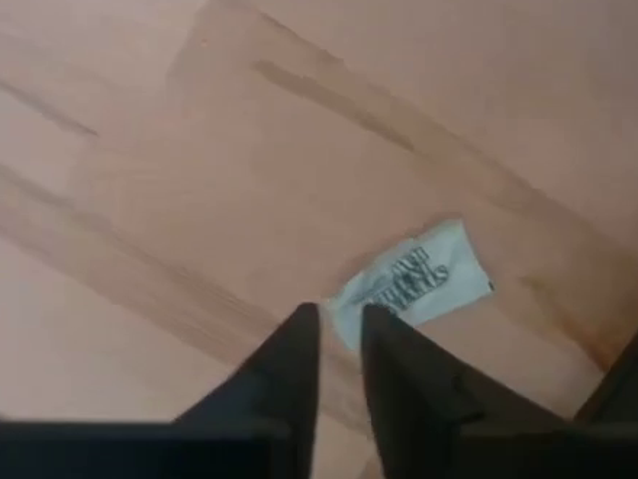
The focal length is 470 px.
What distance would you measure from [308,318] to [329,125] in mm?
104

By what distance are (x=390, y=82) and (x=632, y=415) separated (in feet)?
0.53

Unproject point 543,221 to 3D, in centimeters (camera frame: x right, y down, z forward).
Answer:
(8.7, -0.7, 18.8)

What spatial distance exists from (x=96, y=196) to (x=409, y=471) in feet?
0.51

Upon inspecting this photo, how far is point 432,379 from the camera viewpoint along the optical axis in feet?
0.23

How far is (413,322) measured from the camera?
0.634ft

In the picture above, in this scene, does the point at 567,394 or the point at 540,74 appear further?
the point at 567,394

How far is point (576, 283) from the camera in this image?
0.19m

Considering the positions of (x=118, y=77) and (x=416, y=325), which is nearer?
(x=118, y=77)

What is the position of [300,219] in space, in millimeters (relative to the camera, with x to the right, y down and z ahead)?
(-7, -8, 185)

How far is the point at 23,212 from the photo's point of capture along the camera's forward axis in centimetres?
18.1

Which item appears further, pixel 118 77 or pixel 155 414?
pixel 155 414

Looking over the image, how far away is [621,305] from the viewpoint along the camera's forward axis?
0.20 metres

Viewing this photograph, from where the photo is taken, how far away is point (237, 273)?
0.19 meters

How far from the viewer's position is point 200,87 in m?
0.17

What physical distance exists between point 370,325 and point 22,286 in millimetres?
160

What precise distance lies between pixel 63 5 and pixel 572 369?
0.24 m

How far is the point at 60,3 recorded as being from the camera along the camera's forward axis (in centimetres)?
16.7

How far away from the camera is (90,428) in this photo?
0.109 feet

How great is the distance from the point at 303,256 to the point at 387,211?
0.122 feet

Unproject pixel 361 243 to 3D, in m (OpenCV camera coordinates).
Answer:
(0.017, 0.001, 0.187)
